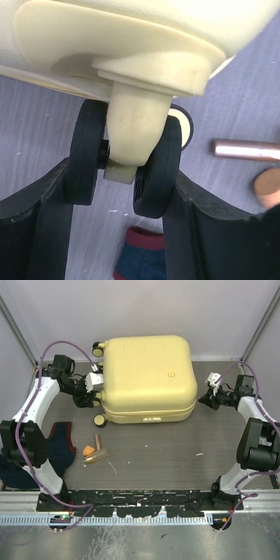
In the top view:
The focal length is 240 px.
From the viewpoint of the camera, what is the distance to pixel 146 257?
0.309 metres

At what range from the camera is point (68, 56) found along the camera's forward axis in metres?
0.080

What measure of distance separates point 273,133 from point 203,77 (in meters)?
0.250

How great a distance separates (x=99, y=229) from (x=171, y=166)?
0.812 feet

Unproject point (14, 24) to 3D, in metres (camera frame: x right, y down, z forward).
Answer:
(-0.039, -0.036, 0.072)

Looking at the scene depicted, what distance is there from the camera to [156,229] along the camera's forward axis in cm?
31.9

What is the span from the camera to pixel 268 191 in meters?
0.274

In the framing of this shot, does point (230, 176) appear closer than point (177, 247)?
No

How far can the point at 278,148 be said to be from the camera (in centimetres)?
28.0

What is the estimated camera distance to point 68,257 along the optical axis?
106mm

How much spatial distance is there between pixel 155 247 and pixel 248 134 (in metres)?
0.176

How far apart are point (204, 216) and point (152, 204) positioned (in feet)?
0.162

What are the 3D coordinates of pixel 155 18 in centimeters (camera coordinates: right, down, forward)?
(0.4, -3.4, 6.9)

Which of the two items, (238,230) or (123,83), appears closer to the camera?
(238,230)

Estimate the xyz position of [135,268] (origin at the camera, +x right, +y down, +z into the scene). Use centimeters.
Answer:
(-0.6, 16.6, 31.4)

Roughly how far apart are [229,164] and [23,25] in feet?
0.909

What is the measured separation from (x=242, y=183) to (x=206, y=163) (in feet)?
0.163

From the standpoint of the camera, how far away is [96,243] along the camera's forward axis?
1.073ft

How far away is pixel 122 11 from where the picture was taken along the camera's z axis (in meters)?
0.068

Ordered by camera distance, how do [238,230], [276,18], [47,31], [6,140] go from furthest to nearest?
[6,140] → [276,18] → [47,31] → [238,230]

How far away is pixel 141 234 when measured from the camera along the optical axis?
304mm

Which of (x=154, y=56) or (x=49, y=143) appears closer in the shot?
(x=154, y=56)

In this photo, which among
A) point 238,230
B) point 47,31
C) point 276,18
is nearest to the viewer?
point 238,230
